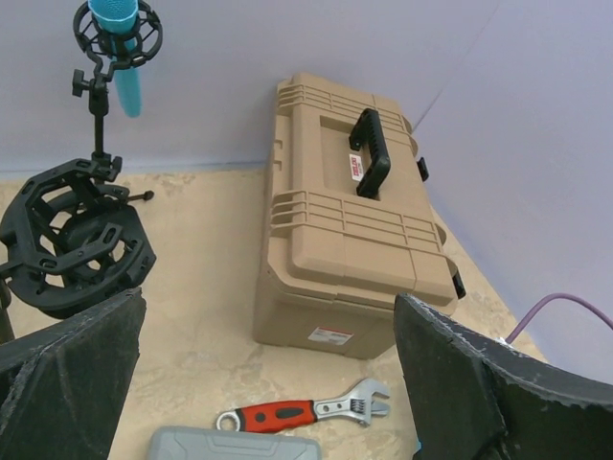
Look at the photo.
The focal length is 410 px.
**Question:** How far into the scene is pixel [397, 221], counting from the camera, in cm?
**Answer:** Approx. 53 centimetres.

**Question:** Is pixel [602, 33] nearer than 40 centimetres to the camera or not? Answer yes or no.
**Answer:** No.

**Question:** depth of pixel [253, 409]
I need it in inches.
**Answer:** Approx. 20 inches.

